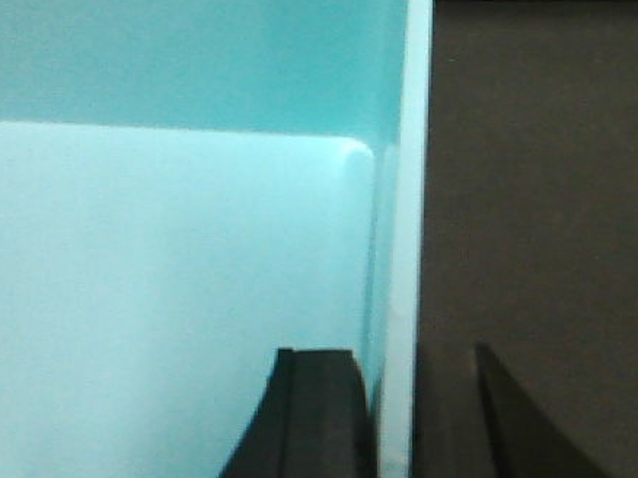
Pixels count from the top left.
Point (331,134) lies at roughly 0.235 metres from the camera.
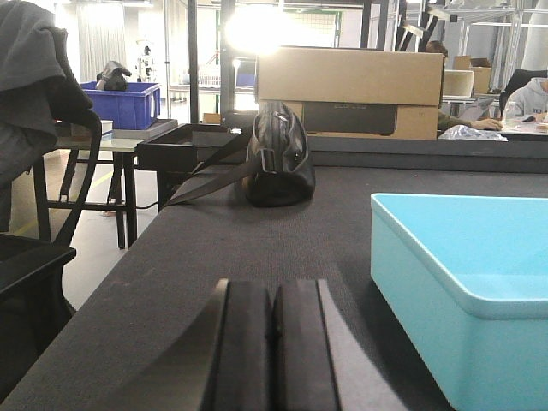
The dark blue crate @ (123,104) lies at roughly 1.741 metres from the camera.
